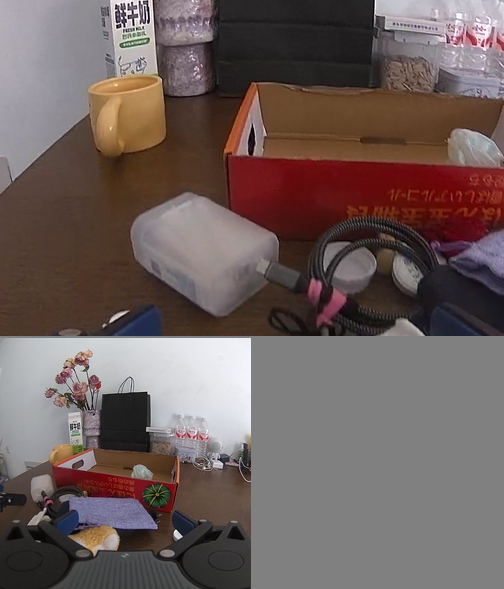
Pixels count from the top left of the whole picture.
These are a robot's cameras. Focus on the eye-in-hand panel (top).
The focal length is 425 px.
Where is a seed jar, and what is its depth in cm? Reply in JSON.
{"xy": [407, 57], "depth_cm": 66.9}
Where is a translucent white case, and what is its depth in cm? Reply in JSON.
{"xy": [204, 252], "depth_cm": 24.9}
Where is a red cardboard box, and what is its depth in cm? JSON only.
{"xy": [412, 192], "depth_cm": 30.4}
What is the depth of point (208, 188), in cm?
40.3
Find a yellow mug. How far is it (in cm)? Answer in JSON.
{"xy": [127, 114], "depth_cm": 45.0}
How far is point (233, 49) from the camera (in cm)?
66.1
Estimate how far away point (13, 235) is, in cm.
31.9
